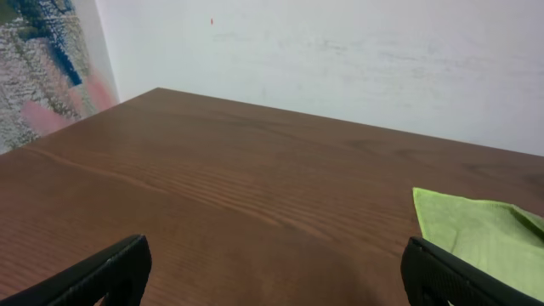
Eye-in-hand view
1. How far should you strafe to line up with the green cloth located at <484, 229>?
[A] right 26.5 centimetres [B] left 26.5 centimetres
A
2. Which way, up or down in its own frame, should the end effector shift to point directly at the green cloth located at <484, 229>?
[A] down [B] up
A
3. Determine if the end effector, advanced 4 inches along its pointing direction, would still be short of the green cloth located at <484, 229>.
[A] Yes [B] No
A
